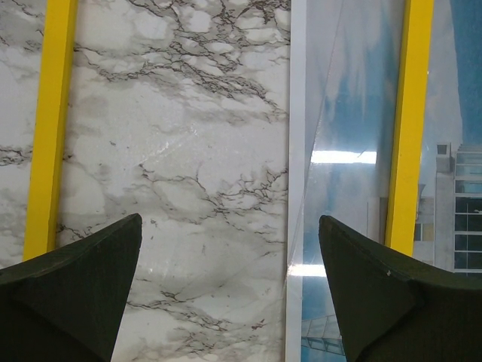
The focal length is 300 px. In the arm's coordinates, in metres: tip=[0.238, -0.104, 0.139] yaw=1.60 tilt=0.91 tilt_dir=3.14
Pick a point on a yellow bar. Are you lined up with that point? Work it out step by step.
Yellow bar: at (59, 30)
Spot straight below the gripper: (230, 210)
Offset right in the image ≈ -0.150 m
Offset up in the image ≈ 0.158 m
Image right, in the arm's axes = (cos(yaw), sin(yaw)) = (cos(1.60), sin(1.60)) = (-0.029, 1.000)
Image up, in the arm's axes = (-sin(yaw), cos(yaw)) = (-1.000, -0.029)
Move = offset right × image right + offset up × image up = -0.150 × (-0.029, 1.000) + 0.158 × (-1.000, -0.029) = (-0.154, -0.155) m
New position = tip + move = (0.238, -0.104) + (-0.154, -0.155) = (0.084, -0.259) m
Length of the move = √((-0.154)² + (-0.155)²) = 0.218 m
Lined up (within 0.02 m)? 0.218 ≥ 0.02, so no
